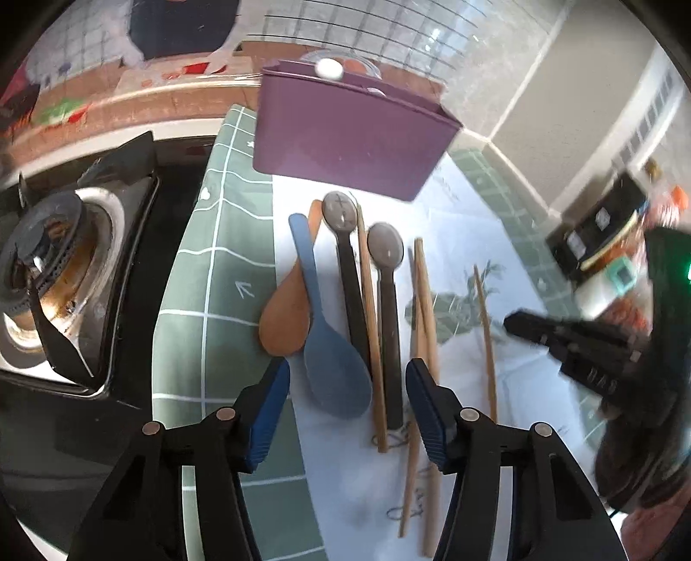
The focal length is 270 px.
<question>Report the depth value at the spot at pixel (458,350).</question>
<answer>approx. 0.190 meters</answer>
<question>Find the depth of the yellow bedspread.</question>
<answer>no yellow bedspread in this image</answer>
